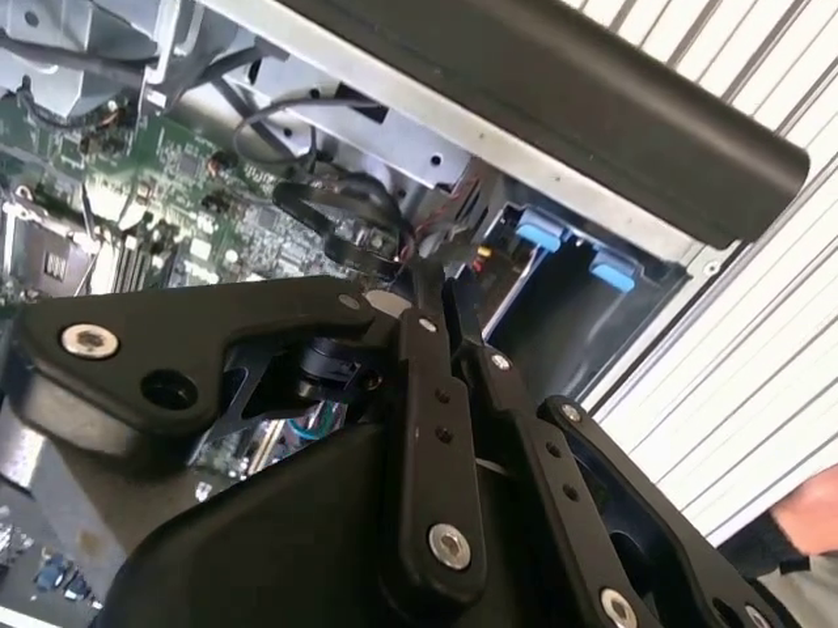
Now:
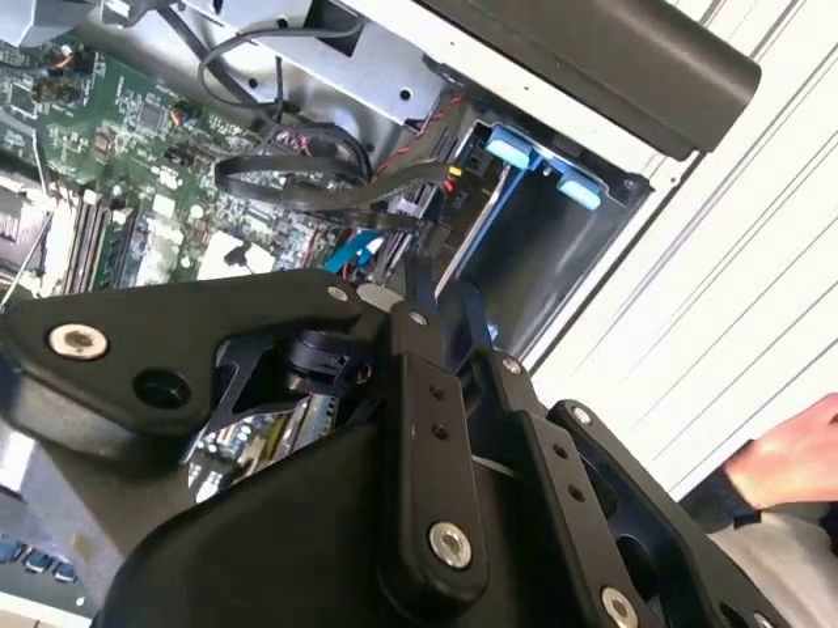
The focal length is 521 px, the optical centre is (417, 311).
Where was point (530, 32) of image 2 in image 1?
[562, 125]
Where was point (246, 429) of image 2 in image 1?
hidden
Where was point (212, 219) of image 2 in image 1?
[246, 262]
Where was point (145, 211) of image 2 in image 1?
[183, 253]
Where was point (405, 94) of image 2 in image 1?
[436, 160]
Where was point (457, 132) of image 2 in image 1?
[487, 208]
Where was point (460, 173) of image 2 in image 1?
[489, 254]
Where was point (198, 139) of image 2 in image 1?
[233, 187]
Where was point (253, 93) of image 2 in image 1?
[288, 143]
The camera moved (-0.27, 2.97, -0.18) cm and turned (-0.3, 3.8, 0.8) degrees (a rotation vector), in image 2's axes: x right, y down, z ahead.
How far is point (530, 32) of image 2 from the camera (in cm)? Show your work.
In image 1: (562, 125)
Lens distortion: small
Without the rotation = (562, 125) rotated by (0.3, -3.8, -0.8) degrees = (523, 123)
Shift in y = 123 − 32 = 91 px
Pixels from centre = 123 − 311 = -188 px
Depth = (focal length × move down − pixels from centre × move ahead) / shift = (521 × 2.97 − (-188) × (-0.18)) / 91 = (1547.37 − 33.84) / 91 = 1513.53 / 91 = 16.6 cm
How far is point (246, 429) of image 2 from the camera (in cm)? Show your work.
In image 1: hidden, so can't triangulate
Depth by eye ≈ 43.6 cm
